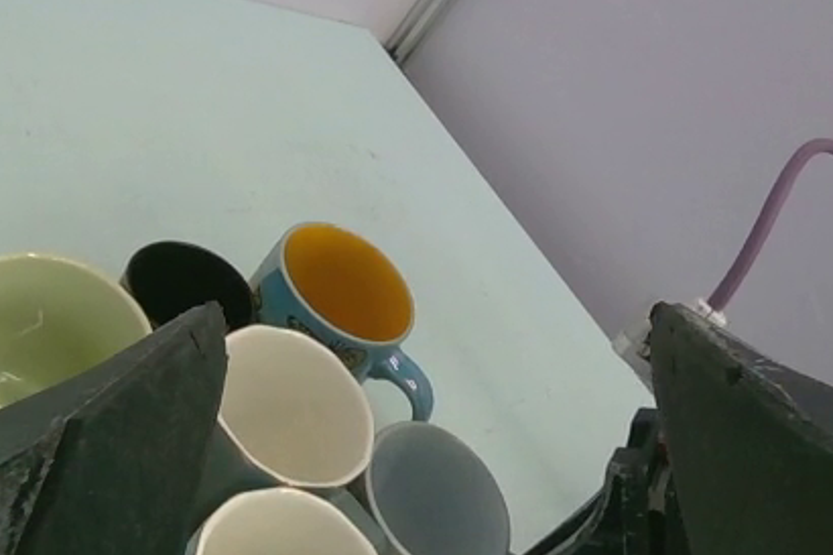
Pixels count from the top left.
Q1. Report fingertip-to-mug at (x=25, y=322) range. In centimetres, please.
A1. 28.2 centimeters

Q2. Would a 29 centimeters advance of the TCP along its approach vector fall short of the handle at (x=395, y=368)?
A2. No

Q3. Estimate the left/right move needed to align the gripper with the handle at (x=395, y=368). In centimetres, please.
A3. Left: 2.4 centimeters

